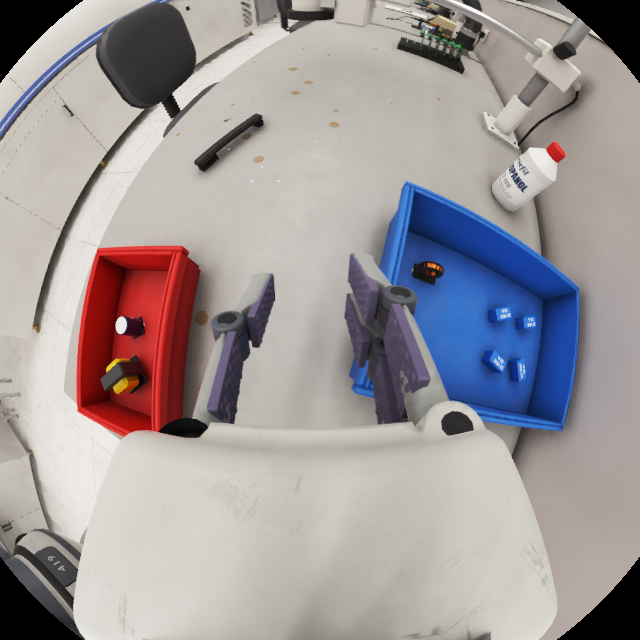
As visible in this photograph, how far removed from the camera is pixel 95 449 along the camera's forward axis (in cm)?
84.5

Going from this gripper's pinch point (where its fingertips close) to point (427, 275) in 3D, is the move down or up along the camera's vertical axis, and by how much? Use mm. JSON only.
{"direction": "up", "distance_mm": 39}

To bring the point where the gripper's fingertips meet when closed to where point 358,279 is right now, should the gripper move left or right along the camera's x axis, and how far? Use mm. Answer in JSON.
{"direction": "right", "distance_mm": 24}

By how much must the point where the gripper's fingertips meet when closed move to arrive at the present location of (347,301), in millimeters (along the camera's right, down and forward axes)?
(22, -1, 17)

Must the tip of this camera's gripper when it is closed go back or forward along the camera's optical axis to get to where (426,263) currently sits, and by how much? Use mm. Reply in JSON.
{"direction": "forward", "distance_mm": 99}

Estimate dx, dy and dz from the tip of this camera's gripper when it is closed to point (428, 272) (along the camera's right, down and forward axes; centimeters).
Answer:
(12.6, -4.2, 11.5)

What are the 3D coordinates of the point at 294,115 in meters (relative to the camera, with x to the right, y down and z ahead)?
(-0.042, -0.334, 0.291)

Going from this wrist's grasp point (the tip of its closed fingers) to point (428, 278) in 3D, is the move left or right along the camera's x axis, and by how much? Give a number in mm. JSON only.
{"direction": "right", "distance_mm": 129}

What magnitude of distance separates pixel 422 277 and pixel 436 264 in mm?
30

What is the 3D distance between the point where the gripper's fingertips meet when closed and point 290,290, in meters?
0.127

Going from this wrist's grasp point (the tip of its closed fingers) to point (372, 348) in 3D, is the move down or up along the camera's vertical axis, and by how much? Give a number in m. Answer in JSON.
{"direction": "down", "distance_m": 0.023}

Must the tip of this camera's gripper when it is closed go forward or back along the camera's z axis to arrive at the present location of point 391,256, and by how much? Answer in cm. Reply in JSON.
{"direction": "forward", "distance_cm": 5.4}

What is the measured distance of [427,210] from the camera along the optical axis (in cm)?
21.4

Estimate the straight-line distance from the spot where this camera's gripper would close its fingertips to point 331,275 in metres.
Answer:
0.133

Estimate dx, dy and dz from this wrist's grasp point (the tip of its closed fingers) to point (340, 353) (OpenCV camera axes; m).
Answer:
(0.026, 0.045, 0.116)

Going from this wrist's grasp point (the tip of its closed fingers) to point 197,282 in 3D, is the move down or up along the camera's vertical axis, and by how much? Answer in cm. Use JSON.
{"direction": "up", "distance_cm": 3.2}

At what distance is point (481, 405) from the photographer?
0.240m

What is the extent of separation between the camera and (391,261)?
18.3cm

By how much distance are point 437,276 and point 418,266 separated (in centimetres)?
2.4

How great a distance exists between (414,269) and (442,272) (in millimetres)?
35
